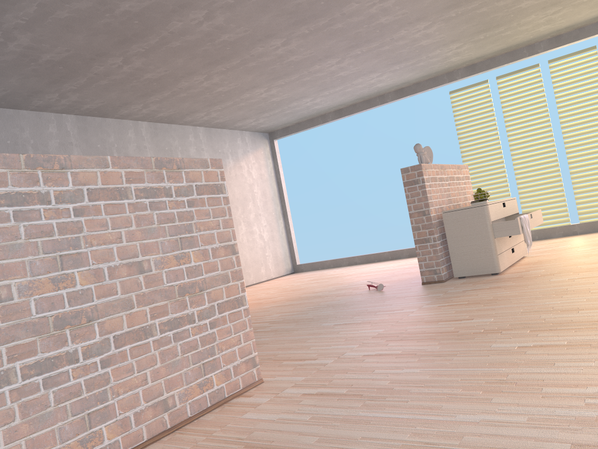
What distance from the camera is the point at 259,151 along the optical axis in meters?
8.72

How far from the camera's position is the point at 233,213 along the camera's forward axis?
792cm

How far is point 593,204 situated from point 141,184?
6095mm

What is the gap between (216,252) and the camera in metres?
2.29

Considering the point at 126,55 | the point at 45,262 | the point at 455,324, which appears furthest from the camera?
the point at 126,55

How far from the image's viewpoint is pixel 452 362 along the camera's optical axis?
2.16m

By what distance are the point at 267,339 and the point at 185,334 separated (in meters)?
1.41

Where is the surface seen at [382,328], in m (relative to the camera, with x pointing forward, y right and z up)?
(3.09, 0.50, -0.62)

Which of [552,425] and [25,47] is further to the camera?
[25,47]

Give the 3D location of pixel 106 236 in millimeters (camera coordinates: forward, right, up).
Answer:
(1853, -688, -43)

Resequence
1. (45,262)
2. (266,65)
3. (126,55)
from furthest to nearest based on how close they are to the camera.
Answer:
1. (266,65)
2. (126,55)
3. (45,262)

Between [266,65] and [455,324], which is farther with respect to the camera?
[266,65]

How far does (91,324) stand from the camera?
5.74ft

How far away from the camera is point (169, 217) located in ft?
6.91

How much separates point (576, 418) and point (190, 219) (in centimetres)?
155

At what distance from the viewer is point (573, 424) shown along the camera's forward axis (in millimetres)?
1407

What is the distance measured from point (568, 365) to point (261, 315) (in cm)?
299

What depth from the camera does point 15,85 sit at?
4.78m

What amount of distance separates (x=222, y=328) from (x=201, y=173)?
68 centimetres

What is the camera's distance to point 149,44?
441 cm

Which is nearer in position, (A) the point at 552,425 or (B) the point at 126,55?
(A) the point at 552,425

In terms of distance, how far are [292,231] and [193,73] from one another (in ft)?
13.5

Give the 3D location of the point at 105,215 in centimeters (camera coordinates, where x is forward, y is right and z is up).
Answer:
(186, -69, 3)
